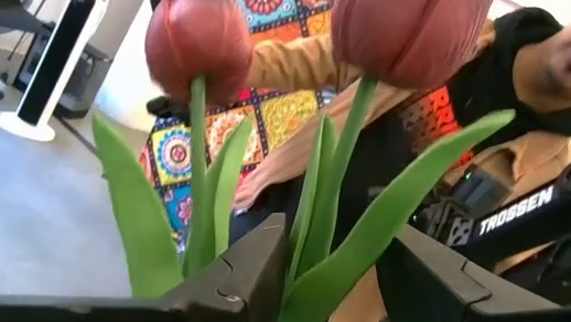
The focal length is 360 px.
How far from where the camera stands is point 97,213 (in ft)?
6.55

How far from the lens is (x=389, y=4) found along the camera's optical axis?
0.09m

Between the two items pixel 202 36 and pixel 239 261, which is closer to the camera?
pixel 239 261

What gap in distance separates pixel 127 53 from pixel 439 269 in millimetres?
3611

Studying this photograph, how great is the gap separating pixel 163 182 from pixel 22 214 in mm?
669

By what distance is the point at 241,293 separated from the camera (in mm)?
61

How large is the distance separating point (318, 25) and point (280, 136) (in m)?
0.57

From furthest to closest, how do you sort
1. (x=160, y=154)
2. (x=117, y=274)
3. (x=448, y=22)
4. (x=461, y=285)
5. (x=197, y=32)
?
1. (x=160, y=154)
2. (x=117, y=274)
3. (x=197, y=32)
4. (x=448, y=22)
5. (x=461, y=285)

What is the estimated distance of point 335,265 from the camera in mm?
93

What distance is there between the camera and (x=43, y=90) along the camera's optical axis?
2296 millimetres

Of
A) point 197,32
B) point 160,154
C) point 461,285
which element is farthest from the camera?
point 160,154

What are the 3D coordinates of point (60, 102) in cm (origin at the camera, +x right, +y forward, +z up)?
(-171.8, 272.4, 44.8)

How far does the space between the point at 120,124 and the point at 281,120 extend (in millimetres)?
2098

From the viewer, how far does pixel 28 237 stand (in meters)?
1.56

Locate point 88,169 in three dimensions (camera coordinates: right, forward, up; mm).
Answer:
(-1297, 2349, -55)

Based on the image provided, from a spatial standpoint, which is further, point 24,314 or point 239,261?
point 239,261

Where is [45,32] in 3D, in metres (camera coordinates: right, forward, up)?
(-1.735, 2.595, 0.928)

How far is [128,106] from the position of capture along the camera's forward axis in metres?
3.28

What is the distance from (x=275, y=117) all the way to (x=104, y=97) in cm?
218.3

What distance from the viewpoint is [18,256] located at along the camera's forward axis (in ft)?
4.73

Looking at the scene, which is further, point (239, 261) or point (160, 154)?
point (160, 154)

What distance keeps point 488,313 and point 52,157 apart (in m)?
2.63

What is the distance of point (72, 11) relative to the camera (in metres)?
2.19
